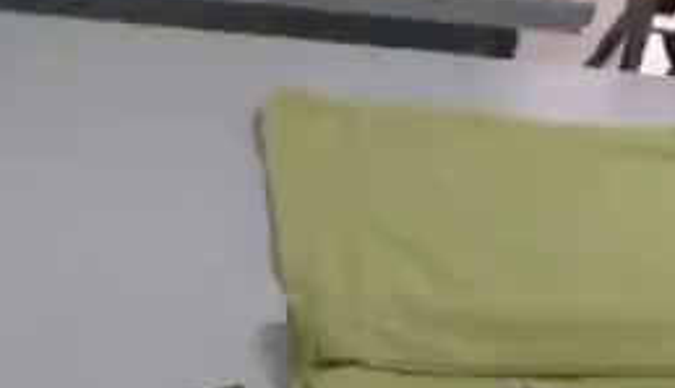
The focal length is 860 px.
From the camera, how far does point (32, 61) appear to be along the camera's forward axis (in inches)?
19.05

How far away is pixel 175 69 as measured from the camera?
0.499 metres

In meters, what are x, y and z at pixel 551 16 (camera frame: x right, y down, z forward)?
(0.257, -0.213, 1.040)

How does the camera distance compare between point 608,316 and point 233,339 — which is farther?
point 608,316

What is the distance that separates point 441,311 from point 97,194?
15.1 centimetres

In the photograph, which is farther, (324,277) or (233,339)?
(324,277)

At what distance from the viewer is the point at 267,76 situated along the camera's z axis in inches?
20.01

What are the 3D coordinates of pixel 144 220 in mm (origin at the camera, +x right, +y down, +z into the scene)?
(-77, 10, 342)

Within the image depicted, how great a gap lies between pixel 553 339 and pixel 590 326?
0.019m

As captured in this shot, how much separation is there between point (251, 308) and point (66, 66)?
0.247 meters

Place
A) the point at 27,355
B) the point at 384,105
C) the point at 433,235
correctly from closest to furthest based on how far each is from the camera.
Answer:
the point at 27,355, the point at 433,235, the point at 384,105

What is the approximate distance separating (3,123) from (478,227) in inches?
8.90

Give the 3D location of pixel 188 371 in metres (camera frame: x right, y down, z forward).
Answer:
(-0.046, 0.054, 0.264)

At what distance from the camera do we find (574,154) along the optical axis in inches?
17.95

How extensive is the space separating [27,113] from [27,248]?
0.420 feet

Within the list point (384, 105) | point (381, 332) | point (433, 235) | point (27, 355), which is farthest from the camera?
point (384, 105)

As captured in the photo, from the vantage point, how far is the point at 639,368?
11.56 inches

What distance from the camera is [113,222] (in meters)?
0.337

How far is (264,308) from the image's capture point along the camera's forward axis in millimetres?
299

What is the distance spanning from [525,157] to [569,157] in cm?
2.6

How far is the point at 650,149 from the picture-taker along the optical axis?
47.6cm

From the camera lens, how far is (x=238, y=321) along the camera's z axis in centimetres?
28.9

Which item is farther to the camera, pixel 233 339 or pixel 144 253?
pixel 144 253
